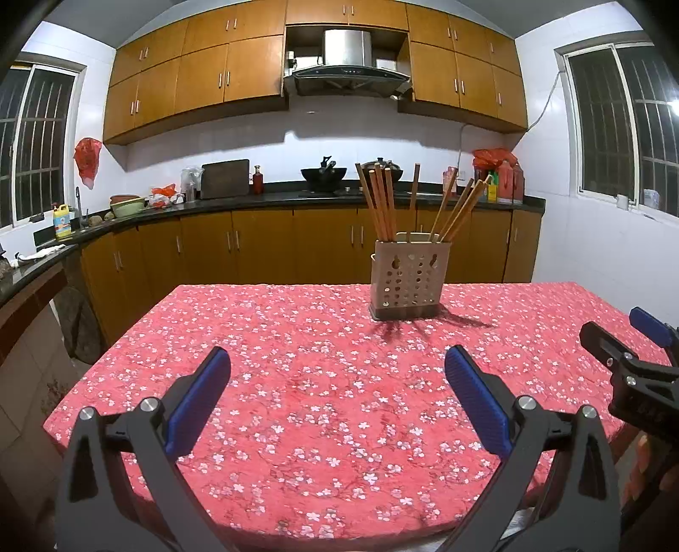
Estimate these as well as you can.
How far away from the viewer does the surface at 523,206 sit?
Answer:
about 1.59 meters
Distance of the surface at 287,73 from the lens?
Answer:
about 1.41 meters
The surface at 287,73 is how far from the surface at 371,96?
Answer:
about 0.70 meters
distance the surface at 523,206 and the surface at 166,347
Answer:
about 2.21 meters
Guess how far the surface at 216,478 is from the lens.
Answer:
about 0.17 meters
